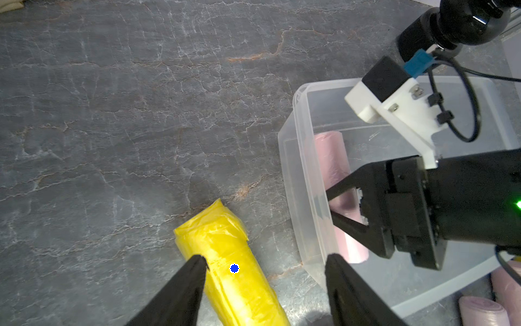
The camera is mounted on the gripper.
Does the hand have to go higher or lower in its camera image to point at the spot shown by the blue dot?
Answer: down
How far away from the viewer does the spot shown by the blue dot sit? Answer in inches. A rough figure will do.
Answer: 6 inches
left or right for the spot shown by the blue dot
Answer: left
